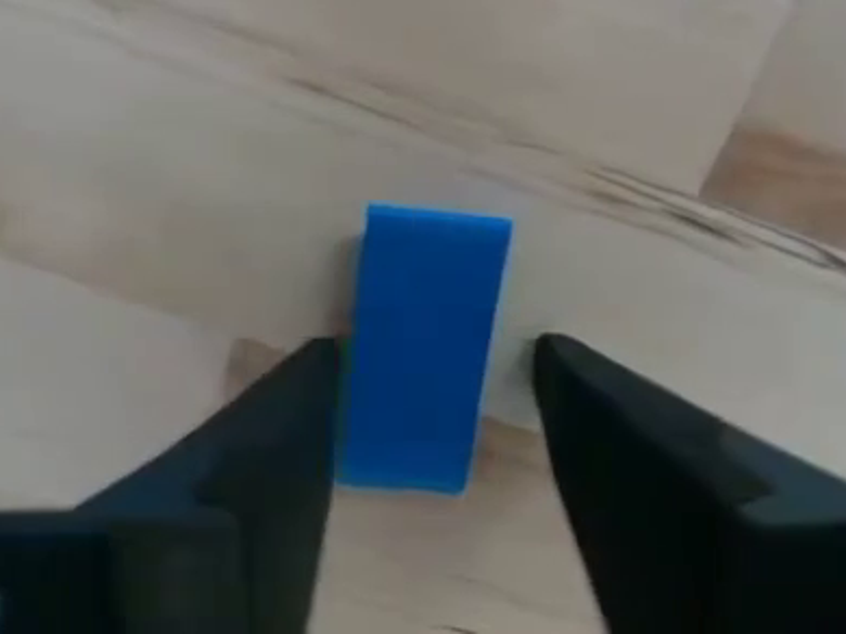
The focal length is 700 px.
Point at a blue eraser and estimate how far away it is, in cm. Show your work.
Position in the image: (434, 252)
Endpoints: (353, 342), (486, 359)
Size in pixels = √((486 - 353)² + (359 - 342)²) = 134 px
Actual size ≈ 1.8 cm
Depth = focal length × actual size / size in pixels = 700 × 1.8 / 134 = 9.4 cm
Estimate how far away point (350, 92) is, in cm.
8.8
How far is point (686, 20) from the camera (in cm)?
8.5
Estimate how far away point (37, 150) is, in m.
0.09
